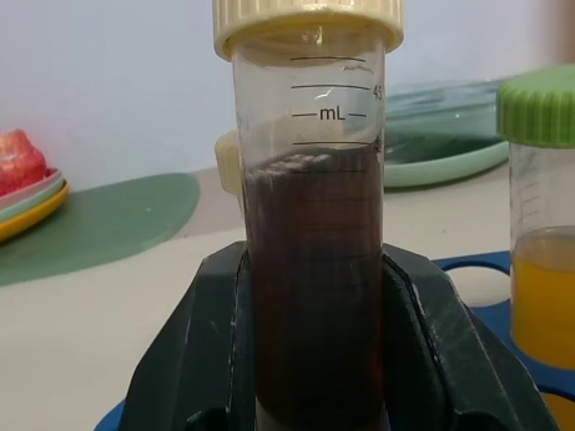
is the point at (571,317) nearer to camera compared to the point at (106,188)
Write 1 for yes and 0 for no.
1
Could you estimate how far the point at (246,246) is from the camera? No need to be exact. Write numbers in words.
ten centimetres
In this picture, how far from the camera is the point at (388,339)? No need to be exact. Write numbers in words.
eight centimetres
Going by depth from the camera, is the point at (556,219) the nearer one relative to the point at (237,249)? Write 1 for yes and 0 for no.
0
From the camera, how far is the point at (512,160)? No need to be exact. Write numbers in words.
twelve centimetres
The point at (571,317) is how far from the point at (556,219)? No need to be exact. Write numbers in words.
three centimetres
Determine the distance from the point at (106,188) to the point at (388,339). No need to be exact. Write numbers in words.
fifty-one centimetres
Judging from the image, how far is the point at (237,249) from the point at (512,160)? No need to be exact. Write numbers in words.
seven centimetres
